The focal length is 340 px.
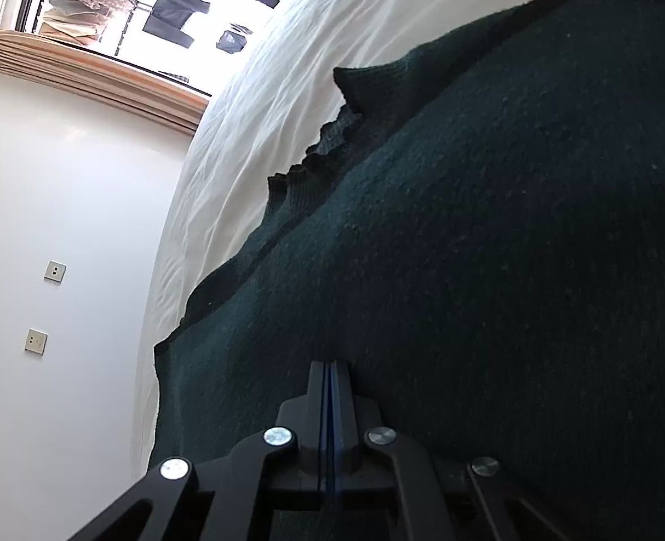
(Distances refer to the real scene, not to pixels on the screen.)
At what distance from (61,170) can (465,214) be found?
188.7 centimetres

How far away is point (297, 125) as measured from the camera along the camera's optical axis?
287 mm

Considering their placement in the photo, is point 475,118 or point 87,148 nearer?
point 475,118

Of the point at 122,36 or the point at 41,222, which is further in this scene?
the point at 122,36

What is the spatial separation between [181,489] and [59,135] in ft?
6.889

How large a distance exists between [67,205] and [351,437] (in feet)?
5.672

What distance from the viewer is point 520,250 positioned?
2.95 inches

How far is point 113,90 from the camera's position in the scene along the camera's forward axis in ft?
5.049

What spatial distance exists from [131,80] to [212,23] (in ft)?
4.496

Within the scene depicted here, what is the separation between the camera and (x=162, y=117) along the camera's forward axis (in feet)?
5.907

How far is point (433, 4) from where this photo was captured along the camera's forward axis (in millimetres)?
178

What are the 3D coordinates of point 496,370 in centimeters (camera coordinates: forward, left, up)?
(7.3, -4.0, -2.4)

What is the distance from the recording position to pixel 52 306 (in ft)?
3.238

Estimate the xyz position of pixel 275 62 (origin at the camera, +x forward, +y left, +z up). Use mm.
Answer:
(480, 94, 347)

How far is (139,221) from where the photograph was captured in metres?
1.464

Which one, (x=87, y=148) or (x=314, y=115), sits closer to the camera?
(x=314, y=115)

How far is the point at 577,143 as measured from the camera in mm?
68
